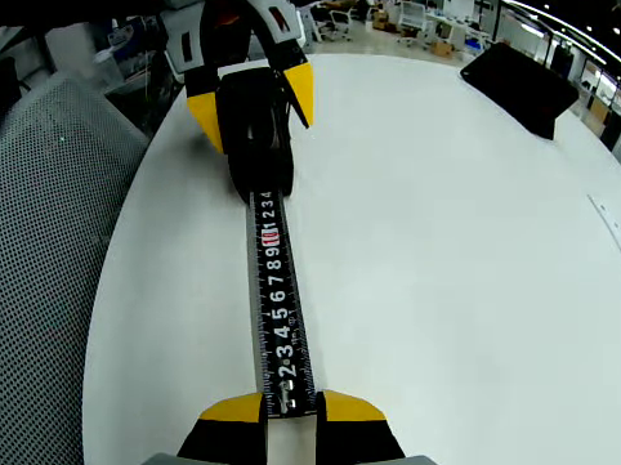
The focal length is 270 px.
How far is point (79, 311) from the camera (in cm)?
17.3
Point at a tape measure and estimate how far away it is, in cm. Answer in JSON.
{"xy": [287, 388], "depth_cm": 11.4}
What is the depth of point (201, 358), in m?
0.139
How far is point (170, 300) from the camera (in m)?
0.160
